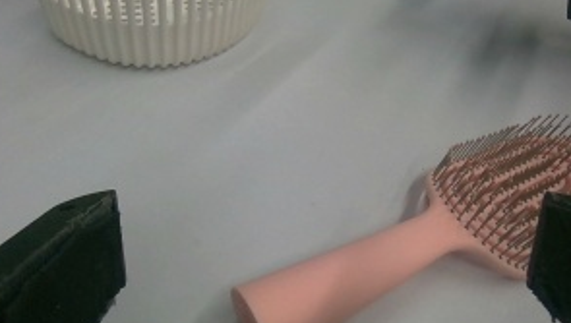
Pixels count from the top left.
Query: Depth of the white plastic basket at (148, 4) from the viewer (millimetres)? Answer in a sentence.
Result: The distance between the lens and the white plastic basket at (148, 4) is 218 millimetres.
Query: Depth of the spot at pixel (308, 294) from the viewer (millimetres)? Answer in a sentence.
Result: The distance between the lens and the spot at pixel (308, 294) is 147 millimetres.
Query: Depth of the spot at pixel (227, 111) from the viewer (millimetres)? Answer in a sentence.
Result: The distance between the lens and the spot at pixel (227, 111) is 243 millimetres.
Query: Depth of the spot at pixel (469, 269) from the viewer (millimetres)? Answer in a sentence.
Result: The distance between the lens and the spot at pixel (469, 269) is 198 millimetres.
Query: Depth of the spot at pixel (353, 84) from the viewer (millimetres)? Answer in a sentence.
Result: The distance between the lens and the spot at pixel (353, 84) is 282 millimetres.
